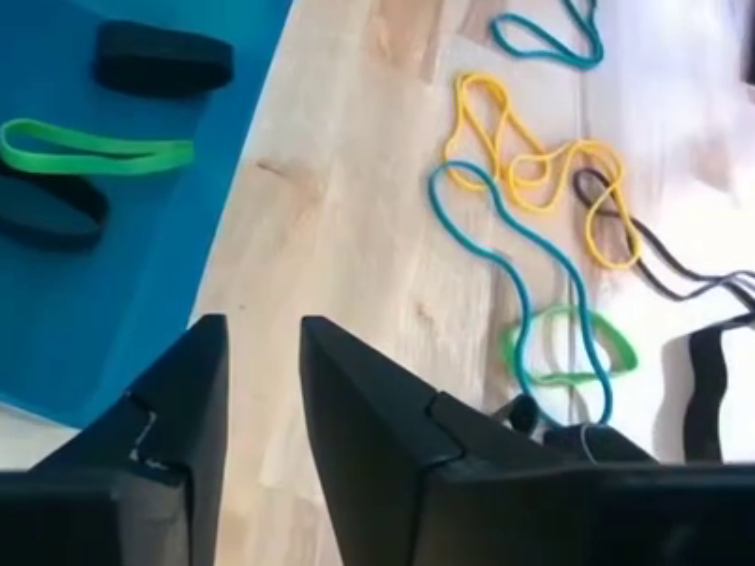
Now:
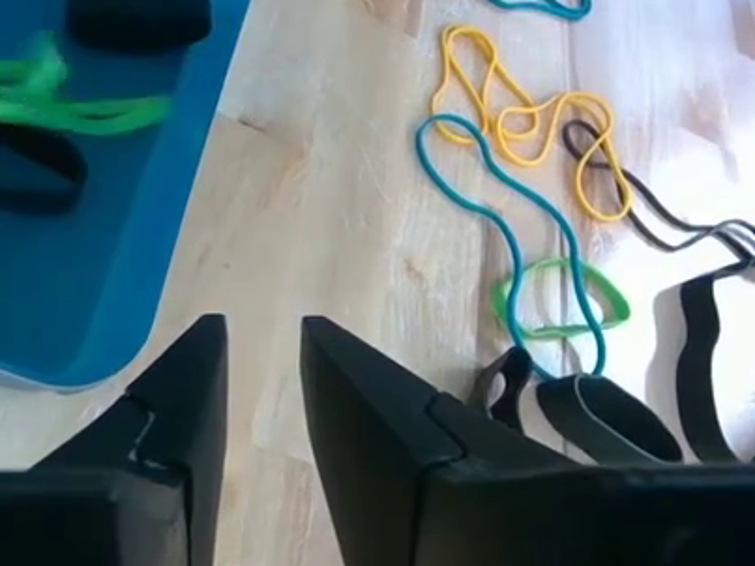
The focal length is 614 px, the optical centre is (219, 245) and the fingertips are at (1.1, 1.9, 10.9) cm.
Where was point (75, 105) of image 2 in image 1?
[102, 146]
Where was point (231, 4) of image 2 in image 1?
[256, 51]
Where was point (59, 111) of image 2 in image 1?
[86, 152]
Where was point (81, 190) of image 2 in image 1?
[103, 229]
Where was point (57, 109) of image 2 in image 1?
[84, 150]
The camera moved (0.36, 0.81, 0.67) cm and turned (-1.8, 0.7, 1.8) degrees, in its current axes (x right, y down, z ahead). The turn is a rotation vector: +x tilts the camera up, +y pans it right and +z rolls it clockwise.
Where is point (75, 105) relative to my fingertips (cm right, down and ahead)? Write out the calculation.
Match in image 1: (102, 146)
Lens distortion: small
Corrected for the turn = (102, 146) rotated by (1.8, -0.7, -1.8) degrees = (90, 130)
Shift in y = 130 − 105 = 25 px
Pixels from centre = 130 − 245 = -115 px
Depth = (focal length × move down − pixels from centre × move ahead) ÷ shift = (614 × 0.81 − (-115) × 0.67) ÷ 25 = (497.34 − (-77.05)) ÷ 25 = 574.39 ÷ 25 = 23.0 cm
Right of the camera = (x − centre x) × depth ÷ focal length = (75 − 219) × 23.0 ÷ 614 = -5.4 cm
Down from the camera = (y − centre y) × depth ÷ focal length = (105 − 245) × 23.0 ÷ 614 = -5.2 cm
Offset = (right, down, depth) − fingertips = (-5.4, -5.2, 23.0) − (1.1, 1.9, 10.9) = (-6.5, -7.1, 12.1) cm
Between the fingers? no
